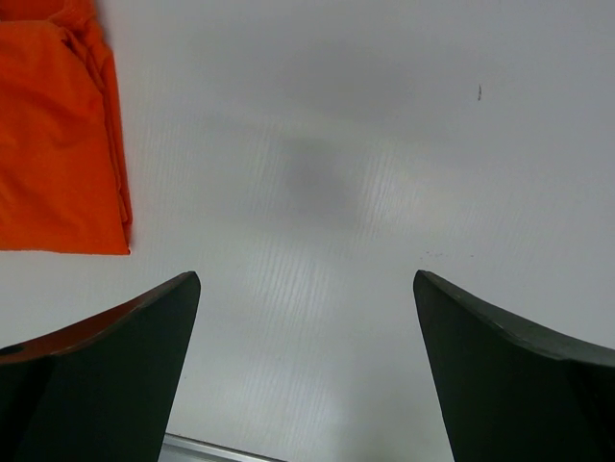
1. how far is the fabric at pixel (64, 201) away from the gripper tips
11.5in.
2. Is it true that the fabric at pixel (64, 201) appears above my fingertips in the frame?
Yes.
